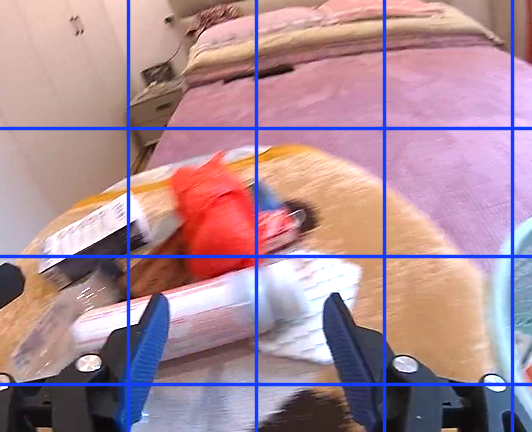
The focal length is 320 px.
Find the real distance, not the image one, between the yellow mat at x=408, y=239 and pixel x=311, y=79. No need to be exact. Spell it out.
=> One hundred eight centimetres
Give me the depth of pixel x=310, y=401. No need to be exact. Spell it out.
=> Eighteen centimetres
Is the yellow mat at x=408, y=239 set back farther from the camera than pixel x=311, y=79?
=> No
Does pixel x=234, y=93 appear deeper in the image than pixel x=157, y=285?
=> Yes
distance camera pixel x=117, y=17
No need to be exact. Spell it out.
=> One hundred eighty-two centimetres
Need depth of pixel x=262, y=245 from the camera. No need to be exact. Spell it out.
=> Twenty-four centimetres
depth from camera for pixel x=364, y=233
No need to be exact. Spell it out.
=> Twenty-seven centimetres
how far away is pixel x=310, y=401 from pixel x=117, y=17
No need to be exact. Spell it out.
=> Two hundred fifty centimetres
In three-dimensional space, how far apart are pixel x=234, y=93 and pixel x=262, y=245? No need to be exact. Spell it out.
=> One hundred fifteen centimetres
